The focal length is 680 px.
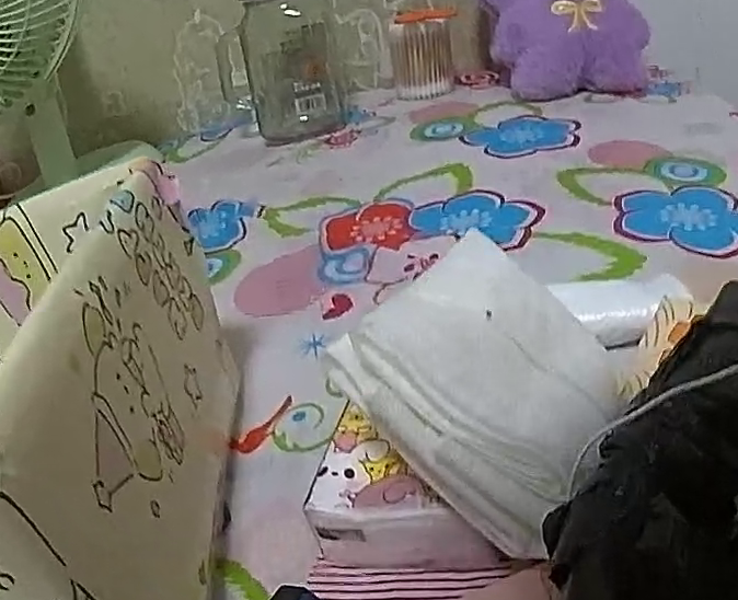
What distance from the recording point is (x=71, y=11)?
0.44m

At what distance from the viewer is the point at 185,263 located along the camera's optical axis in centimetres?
22.4

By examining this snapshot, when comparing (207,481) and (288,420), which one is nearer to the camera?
(207,481)

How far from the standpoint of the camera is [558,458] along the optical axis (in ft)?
0.45

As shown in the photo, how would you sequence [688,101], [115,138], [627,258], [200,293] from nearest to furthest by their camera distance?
1. [200,293]
2. [627,258]
3. [688,101]
4. [115,138]

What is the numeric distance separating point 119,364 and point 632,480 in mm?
120

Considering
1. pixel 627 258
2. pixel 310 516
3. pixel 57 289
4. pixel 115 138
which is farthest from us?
pixel 115 138

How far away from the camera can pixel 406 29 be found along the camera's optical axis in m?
0.56

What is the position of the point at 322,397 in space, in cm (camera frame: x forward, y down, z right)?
(24.5, 3.5, -1.7)

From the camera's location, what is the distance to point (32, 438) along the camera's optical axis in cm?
11.0

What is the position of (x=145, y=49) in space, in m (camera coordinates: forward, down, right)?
(0.638, -0.258, -0.242)

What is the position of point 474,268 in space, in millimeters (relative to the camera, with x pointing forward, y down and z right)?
(187, -9, 29)

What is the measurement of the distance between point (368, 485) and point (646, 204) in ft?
0.76

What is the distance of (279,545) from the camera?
189 millimetres

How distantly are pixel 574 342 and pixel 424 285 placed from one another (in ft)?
0.16

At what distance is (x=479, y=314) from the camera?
16.5 centimetres

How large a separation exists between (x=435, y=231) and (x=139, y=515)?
0.759 feet

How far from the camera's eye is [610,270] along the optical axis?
27.5cm

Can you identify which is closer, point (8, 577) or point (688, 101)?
point (8, 577)

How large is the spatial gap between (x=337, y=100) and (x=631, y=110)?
0.23 m

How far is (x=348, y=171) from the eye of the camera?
1.488ft

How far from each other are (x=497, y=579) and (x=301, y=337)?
14.7 cm
